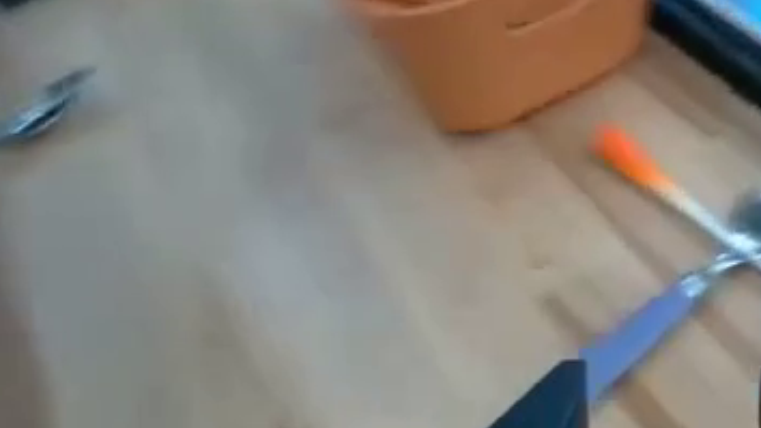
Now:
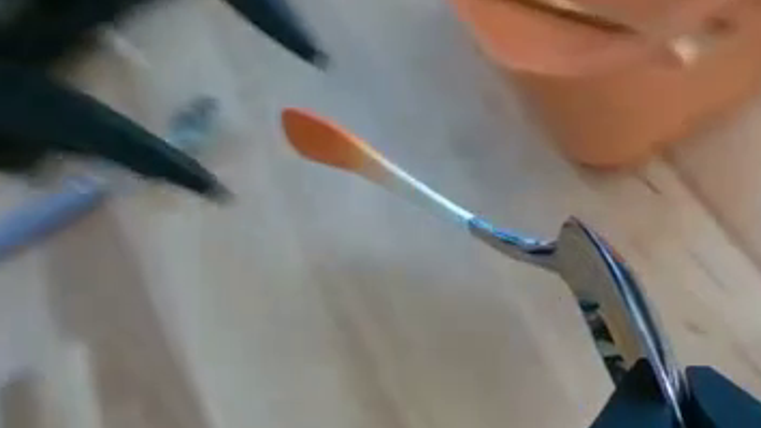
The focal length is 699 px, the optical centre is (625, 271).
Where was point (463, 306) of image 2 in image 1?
[319, 247]
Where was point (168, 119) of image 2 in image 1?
[38, 88]
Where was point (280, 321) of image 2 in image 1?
[129, 263]
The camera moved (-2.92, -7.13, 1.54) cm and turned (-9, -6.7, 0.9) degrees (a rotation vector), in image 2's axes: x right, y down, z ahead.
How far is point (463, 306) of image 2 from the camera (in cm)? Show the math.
Match in image 1: (319, 247)
Lens distortion: small
Without the rotation = (319, 247) rotated by (9, 6.7, -0.9) degrees = (407, 143)
Disparity in y = 143 - 306 = -163 px
Pixels from centre = 143 - 271 = -128 px
Depth = (focal length · move down - pixels from centre · move ahead) / disparity = (699 · (-7.13) - (-128) · 1.54) / (-163) = (-4983.87 - (-197.12)) / (-163) = -4786.75 / (-163) = 29.4 cm
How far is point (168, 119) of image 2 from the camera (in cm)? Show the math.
Match in image 1: (38, 88)
Lens distortion: too large to triangulate
Depth by eye ≈ 38.3 cm
